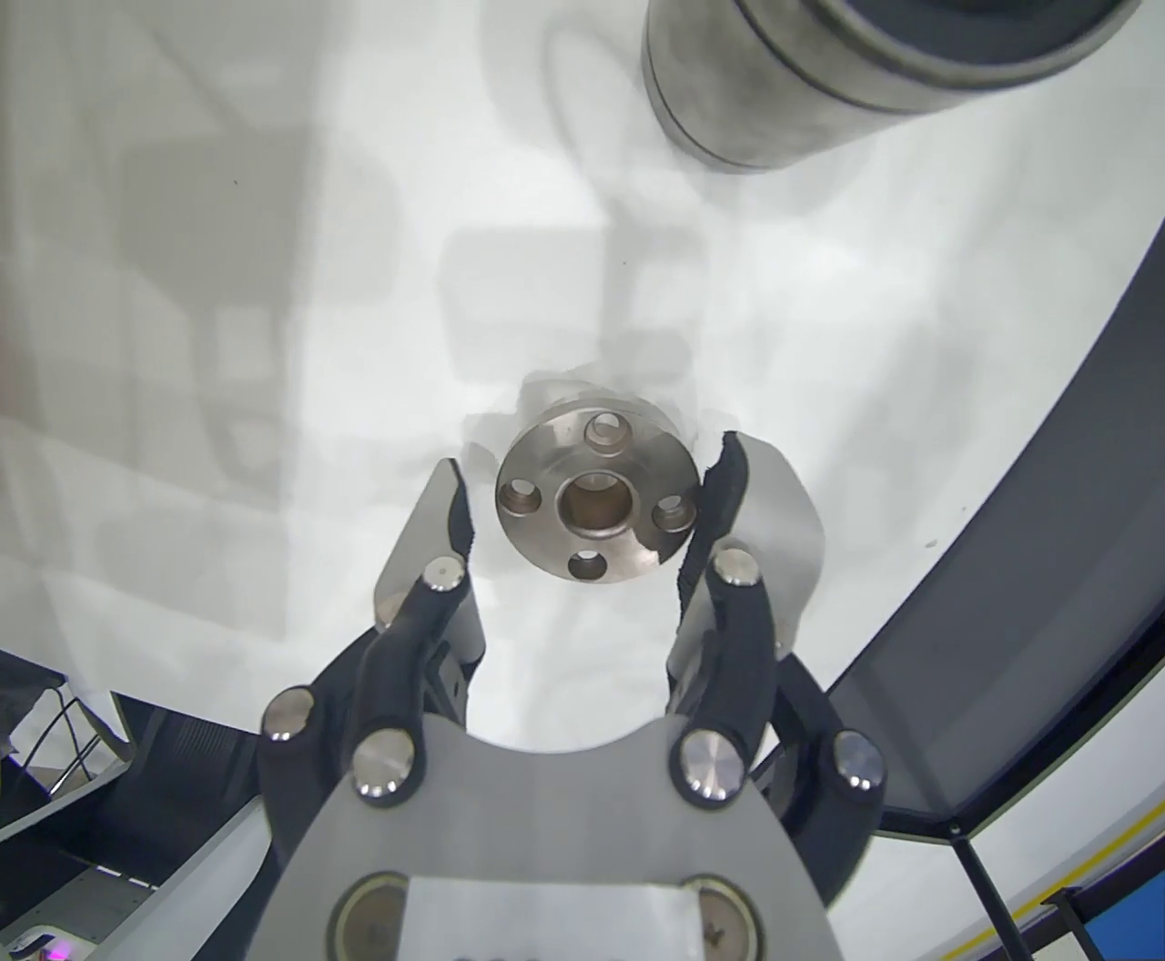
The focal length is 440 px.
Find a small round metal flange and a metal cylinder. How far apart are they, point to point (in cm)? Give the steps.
Small round metal flange: pixel (597, 503), depth ≈ 11.9 cm
Metal cylinder: pixel (818, 83), depth ≈ 4.7 cm
Difference across the image ≈ 6.0 cm
Depth difference = 11.9 − 4.7 = 7.2 cm
Straight-line distance = √(difference across the image² + depth difference²) = √(6.0² + 7.2²) = 9.4 cm
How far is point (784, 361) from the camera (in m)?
0.117
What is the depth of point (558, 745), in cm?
20.5
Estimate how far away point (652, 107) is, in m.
0.093
